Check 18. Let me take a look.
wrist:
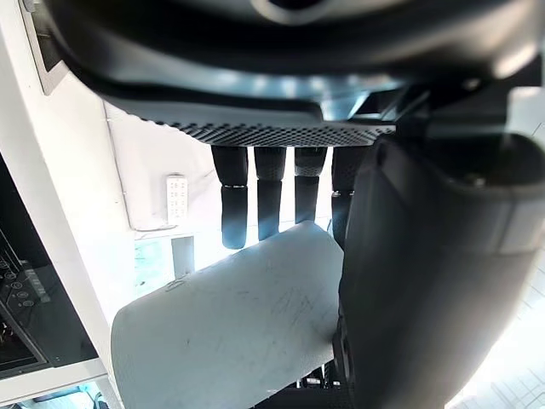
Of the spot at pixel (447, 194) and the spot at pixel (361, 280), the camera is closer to the spot at pixel (447, 194).
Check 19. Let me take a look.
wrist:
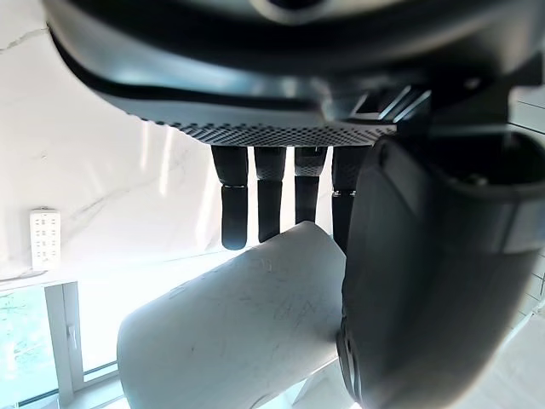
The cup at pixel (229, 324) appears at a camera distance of 4.4 in.
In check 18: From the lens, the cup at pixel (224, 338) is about 4.3 in away.
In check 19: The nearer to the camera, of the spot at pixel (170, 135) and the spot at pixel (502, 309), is the spot at pixel (502, 309).
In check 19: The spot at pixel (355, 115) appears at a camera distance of 2.2 in.
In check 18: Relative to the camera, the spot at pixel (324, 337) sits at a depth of 4.3 in.
